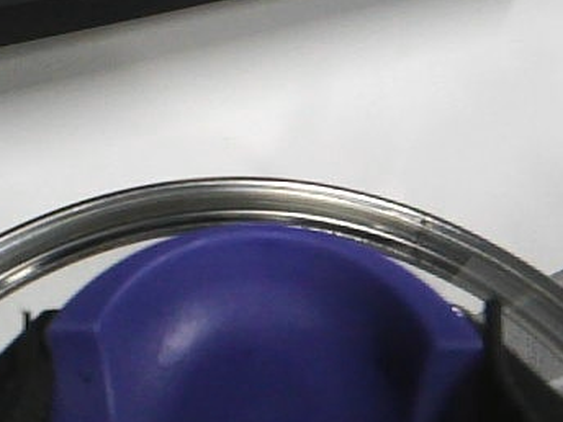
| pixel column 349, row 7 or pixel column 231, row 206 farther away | pixel column 349, row 7 |
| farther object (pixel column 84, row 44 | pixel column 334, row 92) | pixel column 334, row 92 |
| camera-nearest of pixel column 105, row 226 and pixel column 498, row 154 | pixel column 105, row 226 |
